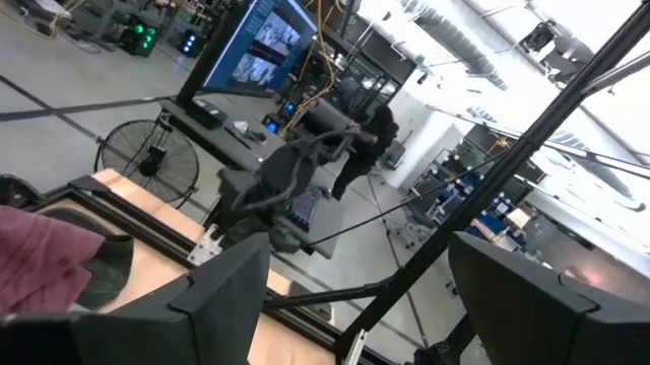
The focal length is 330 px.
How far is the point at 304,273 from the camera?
8.935ft

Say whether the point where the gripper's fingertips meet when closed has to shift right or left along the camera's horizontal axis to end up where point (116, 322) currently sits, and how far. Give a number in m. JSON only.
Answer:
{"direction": "left", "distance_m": 0.037}

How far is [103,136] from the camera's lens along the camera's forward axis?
241.4 centimetres

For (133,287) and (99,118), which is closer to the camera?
(133,287)

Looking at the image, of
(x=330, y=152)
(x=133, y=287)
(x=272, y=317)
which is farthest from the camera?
(x=272, y=317)

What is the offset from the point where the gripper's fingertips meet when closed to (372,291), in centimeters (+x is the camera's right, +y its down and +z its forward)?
(9.7, 23.5, 67.8)

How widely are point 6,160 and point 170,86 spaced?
2687mm

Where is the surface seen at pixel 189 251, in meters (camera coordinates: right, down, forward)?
(-0.330, 0.158, 0.782)

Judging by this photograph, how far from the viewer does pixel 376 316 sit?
798mm

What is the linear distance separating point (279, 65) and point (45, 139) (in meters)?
1.65

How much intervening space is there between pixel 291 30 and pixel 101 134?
1.93 meters

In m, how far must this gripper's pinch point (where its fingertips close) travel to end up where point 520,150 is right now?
0.69

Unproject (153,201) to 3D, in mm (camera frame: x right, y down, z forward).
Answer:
(-455, 41, 857)

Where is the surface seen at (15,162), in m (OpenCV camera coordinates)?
(-1.661, -0.123, 1.732)

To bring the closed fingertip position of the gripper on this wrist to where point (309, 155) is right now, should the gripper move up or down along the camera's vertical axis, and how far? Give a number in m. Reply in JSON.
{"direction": "up", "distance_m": 0.058}

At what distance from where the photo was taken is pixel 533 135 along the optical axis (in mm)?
663

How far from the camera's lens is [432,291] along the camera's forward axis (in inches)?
167.53

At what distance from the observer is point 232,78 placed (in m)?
1.16

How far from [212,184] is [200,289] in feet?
9.43

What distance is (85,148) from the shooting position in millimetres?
2185

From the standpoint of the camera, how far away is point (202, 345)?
0.206 feet

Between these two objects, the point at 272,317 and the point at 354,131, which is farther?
the point at 272,317

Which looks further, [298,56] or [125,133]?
[125,133]

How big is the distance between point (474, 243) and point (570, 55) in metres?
2.65

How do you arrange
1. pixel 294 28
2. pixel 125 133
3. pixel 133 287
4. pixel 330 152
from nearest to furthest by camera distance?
pixel 330 152 < pixel 133 287 < pixel 294 28 < pixel 125 133

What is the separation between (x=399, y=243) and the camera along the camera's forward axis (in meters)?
4.90

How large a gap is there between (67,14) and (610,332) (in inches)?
180.07
